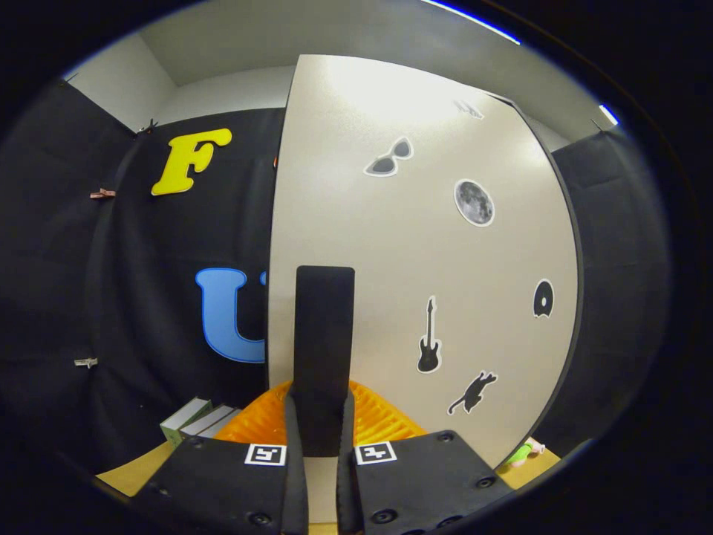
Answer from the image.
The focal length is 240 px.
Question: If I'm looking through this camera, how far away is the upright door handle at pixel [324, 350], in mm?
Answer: 108 mm.

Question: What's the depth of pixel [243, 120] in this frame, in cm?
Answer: 69.1 cm.

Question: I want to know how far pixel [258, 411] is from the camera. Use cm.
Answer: 9.1 cm.

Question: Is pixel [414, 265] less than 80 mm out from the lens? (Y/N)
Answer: N.

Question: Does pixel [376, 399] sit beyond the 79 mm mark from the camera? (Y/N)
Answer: Y.

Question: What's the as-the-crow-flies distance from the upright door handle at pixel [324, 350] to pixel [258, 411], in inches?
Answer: 2.0 in.

